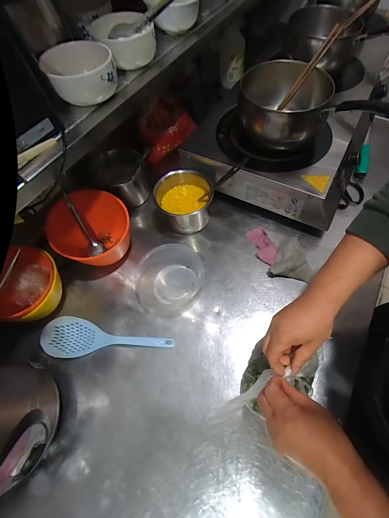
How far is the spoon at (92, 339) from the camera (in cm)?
50.2
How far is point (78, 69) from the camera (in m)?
0.367
